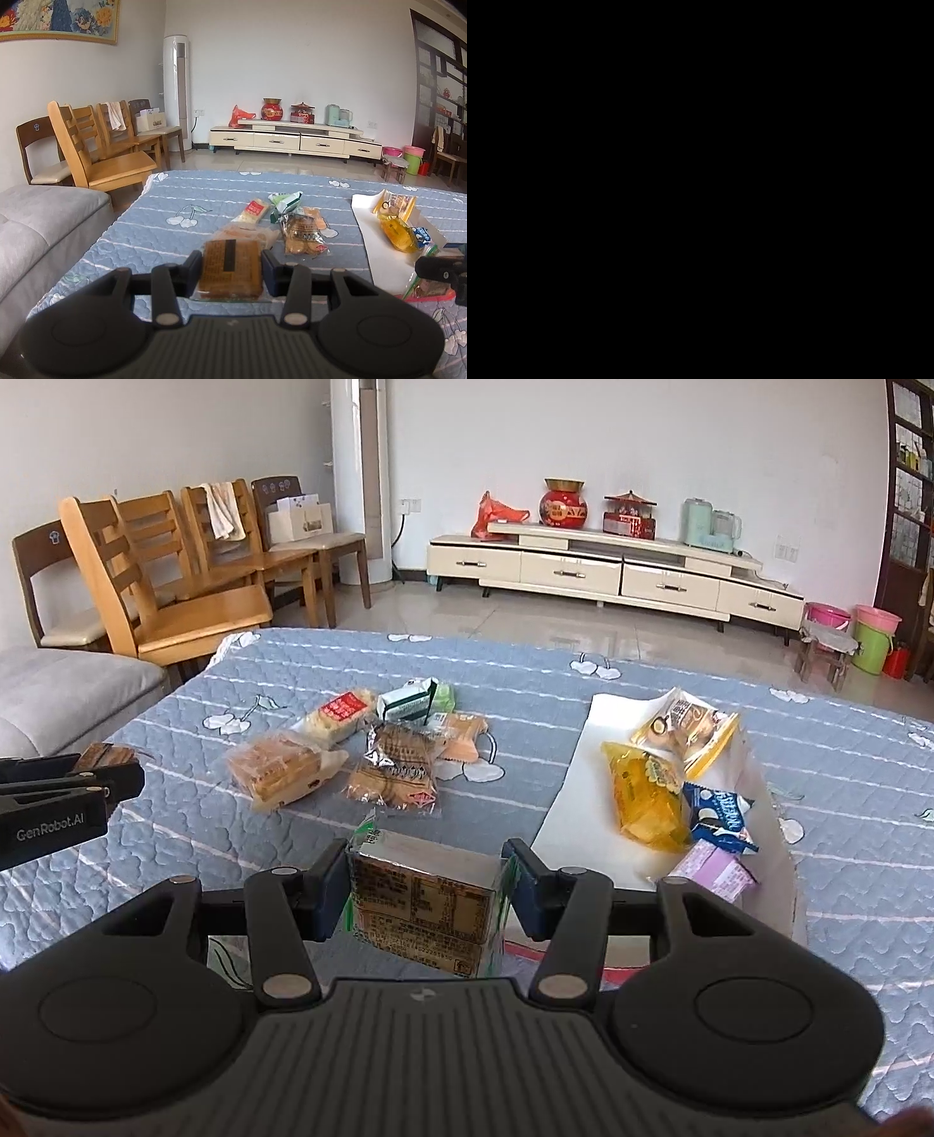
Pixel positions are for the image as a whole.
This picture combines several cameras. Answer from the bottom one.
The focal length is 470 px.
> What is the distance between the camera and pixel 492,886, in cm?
10.9
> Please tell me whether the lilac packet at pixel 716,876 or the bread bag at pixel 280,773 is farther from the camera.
bread bag
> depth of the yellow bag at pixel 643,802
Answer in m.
0.295
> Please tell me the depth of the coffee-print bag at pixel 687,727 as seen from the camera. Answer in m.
0.357
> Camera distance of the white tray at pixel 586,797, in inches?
14.0
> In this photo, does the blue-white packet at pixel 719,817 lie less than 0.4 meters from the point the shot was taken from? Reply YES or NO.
YES
